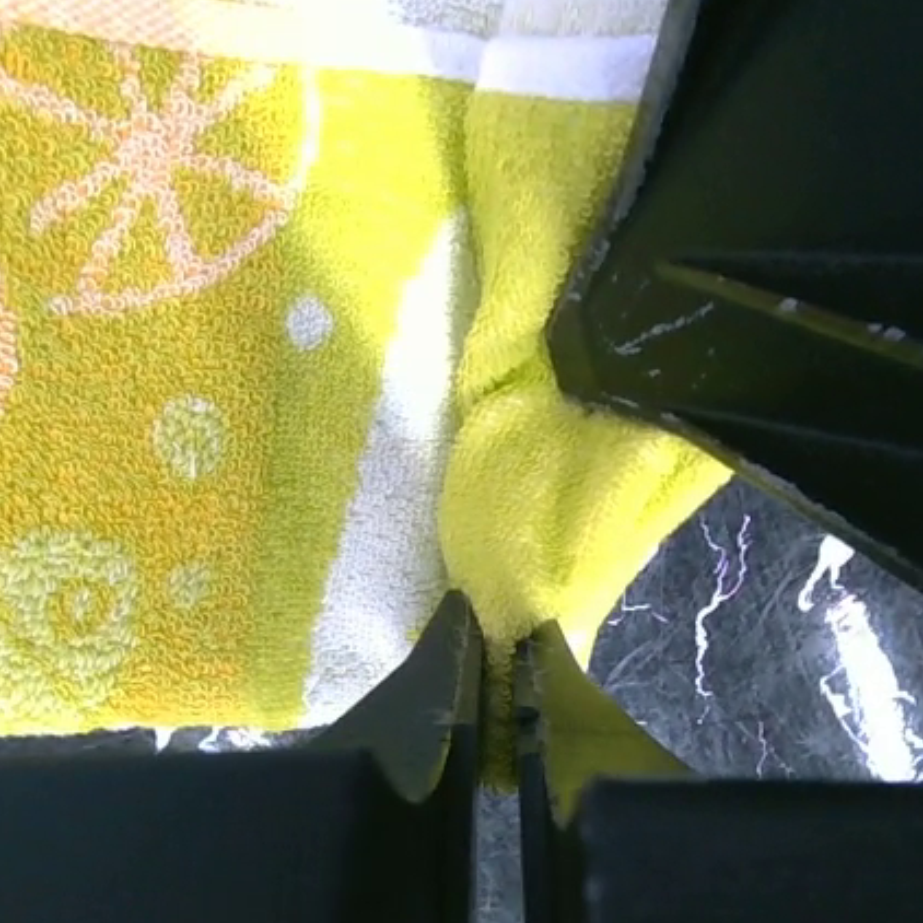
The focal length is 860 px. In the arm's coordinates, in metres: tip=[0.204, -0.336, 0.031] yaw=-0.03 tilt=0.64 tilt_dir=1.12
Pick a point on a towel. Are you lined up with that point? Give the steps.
Towel: pixel (189, 267)
Where the gripper would land if lowered straight down: (493, 610)
Gap right in the image ≈ -0.047 m
Gap up in the image ≈ 0.060 m
Image right, in the arm's axes = (cos(yaw), sin(yaw)) = (cos(-0.03), sin(-0.03)) = (1.000, -0.030)
Image up, in the arm's axes = (-sin(yaw), cos(yaw)) = (0.030, 1.000)
Move = gap right × image right + gap up × image up = -0.047 × (1.000, -0.030) + 0.060 × (0.030, 1.000) = (-0.045, 0.061) m
Goal = tip + move = (0.204, -0.336) + (-0.045, 0.061) = (0.159, -0.275) m
Distance to move = √((-0.045)² + 0.061²) = 0.076 m
Lined up (within 0.02 m)? 0.076 ≥ 0.02, so no
